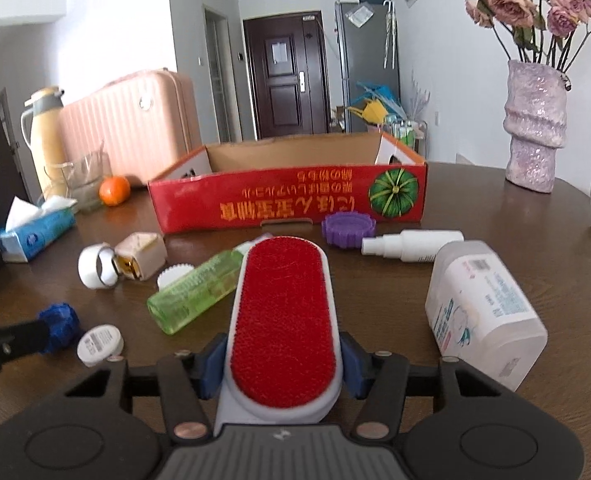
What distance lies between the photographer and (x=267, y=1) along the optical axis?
11.855 feet

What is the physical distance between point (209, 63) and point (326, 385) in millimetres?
3830

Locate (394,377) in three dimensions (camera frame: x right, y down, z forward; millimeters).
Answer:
(28, 38, 78)

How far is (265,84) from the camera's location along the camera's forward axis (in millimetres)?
4329

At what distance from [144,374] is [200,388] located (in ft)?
0.061

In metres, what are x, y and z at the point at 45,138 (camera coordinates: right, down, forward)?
(-0.595, -0.265, 0.537)

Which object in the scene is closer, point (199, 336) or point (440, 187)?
point (199, 336)

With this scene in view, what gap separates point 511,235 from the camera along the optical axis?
309mm

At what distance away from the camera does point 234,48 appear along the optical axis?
362.7cm

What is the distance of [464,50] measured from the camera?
1078 mm

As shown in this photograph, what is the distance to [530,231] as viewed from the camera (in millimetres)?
314

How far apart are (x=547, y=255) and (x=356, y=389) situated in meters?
0.318

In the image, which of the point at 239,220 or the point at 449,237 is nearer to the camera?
the point at 449,237

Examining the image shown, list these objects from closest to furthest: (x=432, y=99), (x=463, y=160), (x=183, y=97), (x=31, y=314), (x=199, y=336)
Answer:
1. (x=199, y=336)
2. (x=31, y=314)
3. (x=183, y=97)
4. (x=463, y=160)
5. (x=432, y=99)

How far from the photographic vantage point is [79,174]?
0.517m

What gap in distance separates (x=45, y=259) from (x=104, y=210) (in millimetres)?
178

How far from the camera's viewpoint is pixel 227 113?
148.05 inches

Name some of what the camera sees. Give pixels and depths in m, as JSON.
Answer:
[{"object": "white plastic bottle", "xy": [486, 311], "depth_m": 0.124}, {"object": "purple ridged cap", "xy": [349, 224], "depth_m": 0.304}, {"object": "red-faced lint brush", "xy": [284, 320], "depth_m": 0.132}, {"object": "white spray bottle", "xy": [411, 246], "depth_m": 0.261}]
